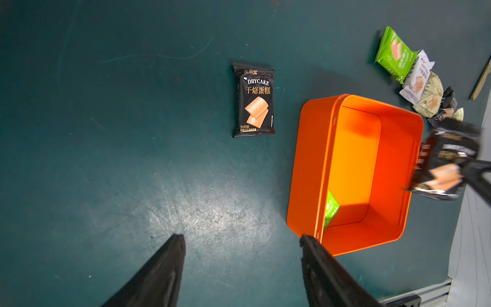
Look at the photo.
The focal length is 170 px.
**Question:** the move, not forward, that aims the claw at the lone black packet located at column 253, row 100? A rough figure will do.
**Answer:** 0 inches right / 2 inches up

